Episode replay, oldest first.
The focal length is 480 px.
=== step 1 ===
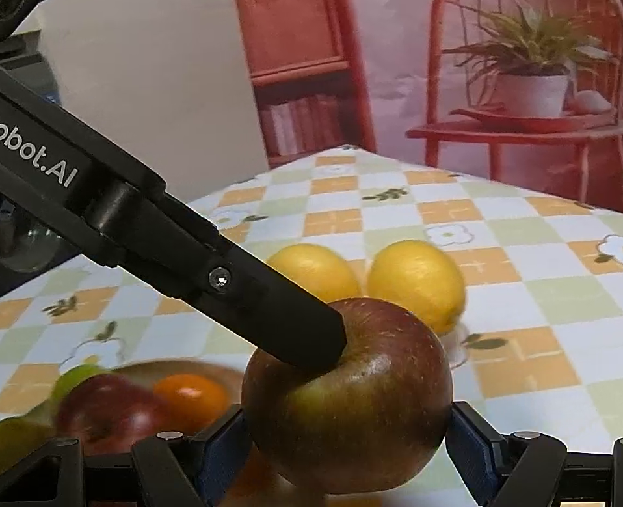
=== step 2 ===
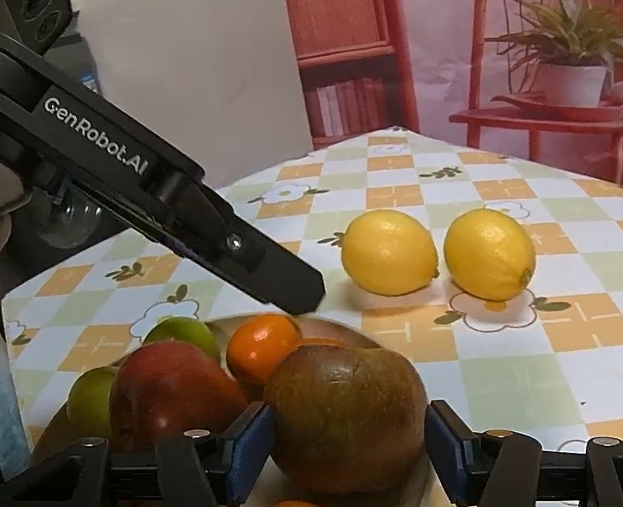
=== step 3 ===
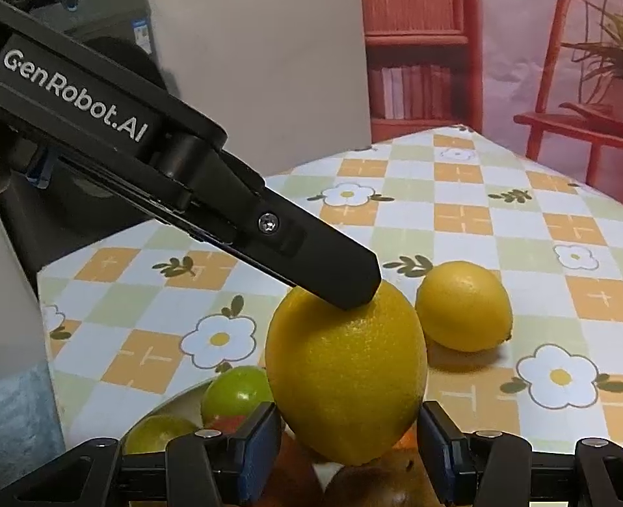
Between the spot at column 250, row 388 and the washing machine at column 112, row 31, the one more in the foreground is the spot at column 250, row 388.
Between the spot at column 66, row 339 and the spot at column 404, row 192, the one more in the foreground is the spot at column 66, row 339.
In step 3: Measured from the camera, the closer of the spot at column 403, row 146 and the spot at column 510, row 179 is the spot at column 510, row 179.
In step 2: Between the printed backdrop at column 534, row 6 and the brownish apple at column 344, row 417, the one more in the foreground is the brownish apple.
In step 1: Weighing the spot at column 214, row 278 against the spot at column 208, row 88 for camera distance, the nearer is the spot at column 214, row 278.
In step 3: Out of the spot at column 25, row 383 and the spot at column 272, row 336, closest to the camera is the spot at column 272, row 336.
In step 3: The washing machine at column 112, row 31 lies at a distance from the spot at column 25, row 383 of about 40 inches.
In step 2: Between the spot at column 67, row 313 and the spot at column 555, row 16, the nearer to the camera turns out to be the spot at column 67, row 313.
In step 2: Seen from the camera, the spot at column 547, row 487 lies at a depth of 3 inches.
